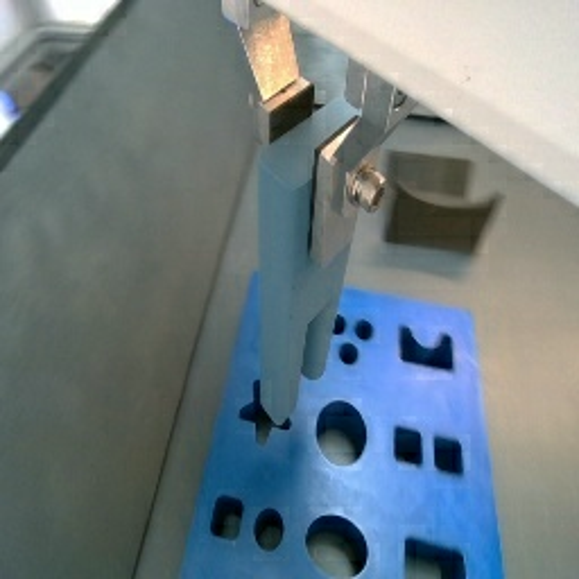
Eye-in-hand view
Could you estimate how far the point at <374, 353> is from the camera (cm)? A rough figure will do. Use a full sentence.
From where the picture was taken, the point at <374, 353> is about 34 cm away.
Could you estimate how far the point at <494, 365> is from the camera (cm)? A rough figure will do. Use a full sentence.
From where the picture was taken, the point at <494, 365> is about 38 cm away.
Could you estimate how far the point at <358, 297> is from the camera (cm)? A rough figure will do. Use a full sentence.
From where the picture was taken, the point at <358, 297> is about 37 cm away.
